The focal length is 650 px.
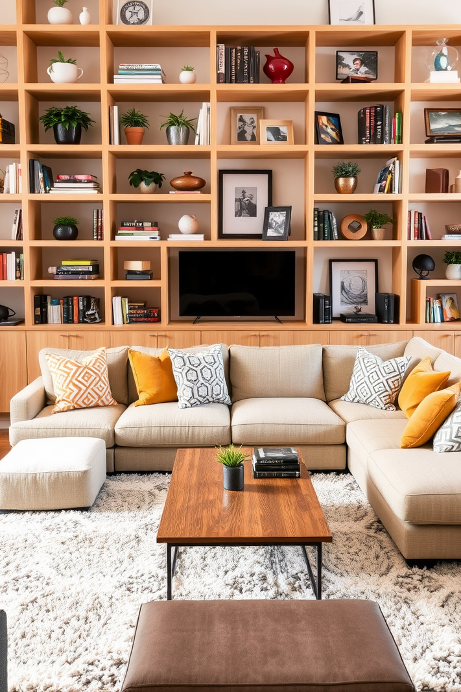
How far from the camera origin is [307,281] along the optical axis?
4996mm

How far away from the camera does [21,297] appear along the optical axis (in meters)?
5.31

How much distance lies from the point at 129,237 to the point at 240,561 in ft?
9.53

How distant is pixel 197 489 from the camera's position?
2.83m

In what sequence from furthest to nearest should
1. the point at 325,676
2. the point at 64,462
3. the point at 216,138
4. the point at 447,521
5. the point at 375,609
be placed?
the point at 216,138, the point at 64,462, the point at 447,521, the point at 375,609, the point at 325,676

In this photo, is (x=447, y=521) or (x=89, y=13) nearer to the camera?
(x=447, y=521)

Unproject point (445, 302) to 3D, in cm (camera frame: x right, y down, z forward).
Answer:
(170, -35, 516)

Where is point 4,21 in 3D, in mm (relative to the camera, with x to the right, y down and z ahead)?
(-1756, -2517, 5011)

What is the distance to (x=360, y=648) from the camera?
1.65 metres

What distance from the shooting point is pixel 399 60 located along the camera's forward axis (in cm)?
490

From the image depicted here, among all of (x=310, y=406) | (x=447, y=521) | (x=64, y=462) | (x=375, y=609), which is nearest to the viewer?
(x=375, y=609)

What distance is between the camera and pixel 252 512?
2.58m

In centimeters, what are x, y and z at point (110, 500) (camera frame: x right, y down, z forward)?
(-64, 83, 354)

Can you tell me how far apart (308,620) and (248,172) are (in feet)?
13.2

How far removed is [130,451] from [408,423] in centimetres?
161

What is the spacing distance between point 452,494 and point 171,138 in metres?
3.40

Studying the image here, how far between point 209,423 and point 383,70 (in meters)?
3.22

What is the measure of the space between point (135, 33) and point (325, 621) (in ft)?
14.3

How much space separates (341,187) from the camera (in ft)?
16.5

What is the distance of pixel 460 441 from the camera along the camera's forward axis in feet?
9.97

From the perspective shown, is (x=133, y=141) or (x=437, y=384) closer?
(x=437, y=384)

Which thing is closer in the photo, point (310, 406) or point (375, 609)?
point (375, 609)

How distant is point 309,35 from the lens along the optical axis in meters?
4.73
